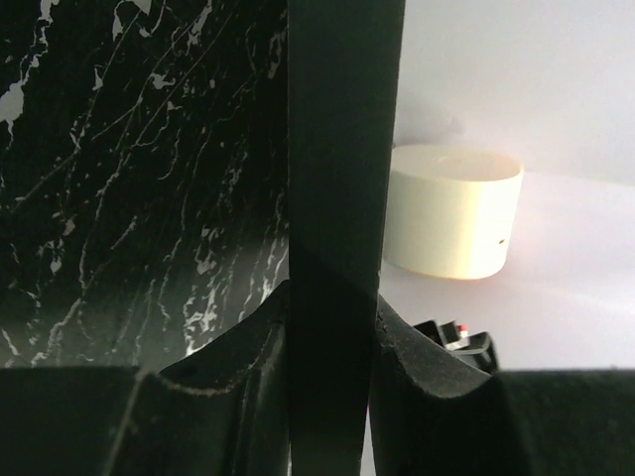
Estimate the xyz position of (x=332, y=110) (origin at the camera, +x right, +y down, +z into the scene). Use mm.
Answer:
(3, -24, 82)

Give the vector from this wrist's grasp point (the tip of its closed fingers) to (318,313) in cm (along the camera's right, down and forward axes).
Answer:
(-0.4, -0.1, -4.8)

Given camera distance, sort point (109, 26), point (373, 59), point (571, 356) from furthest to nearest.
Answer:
point (571, 356)
point (109, 26)
point (373, 59)

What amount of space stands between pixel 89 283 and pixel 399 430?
25.0cm

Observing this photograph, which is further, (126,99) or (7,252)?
(126,99)

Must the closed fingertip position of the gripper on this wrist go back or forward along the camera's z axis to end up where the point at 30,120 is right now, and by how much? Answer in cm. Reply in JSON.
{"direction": "forward", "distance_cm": 6.5}

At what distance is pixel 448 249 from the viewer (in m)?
0.674

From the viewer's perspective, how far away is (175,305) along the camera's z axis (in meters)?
0.344

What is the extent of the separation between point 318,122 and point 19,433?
0.066 m

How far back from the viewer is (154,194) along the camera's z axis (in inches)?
11.77

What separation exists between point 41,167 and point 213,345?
0.187 meters

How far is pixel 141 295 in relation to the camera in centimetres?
30.7

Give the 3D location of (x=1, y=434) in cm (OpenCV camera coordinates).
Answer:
(-2.3, 1.4, 3.2)

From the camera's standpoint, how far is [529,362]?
78.2cm

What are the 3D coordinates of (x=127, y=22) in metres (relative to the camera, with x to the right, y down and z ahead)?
(-0.110, -0.125, 0.252)

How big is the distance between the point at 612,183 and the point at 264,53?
2.543 feet

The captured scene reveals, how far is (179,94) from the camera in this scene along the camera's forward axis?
30.1 centimetres

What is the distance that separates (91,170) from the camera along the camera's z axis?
251mm

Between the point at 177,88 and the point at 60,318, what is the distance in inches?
6.50

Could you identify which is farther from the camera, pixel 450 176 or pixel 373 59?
pixel 450 176

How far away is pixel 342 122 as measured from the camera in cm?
8.2

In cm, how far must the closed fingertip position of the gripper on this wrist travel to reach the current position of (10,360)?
18.9

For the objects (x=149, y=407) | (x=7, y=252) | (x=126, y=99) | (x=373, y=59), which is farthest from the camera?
(x=126, y=99)

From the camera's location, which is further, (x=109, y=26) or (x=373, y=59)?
(x=109, y=26)

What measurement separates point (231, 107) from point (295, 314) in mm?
295

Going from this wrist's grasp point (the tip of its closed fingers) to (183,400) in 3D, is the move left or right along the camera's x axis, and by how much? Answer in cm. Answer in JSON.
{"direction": "left", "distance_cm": 1.8}

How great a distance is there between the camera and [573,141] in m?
0.749
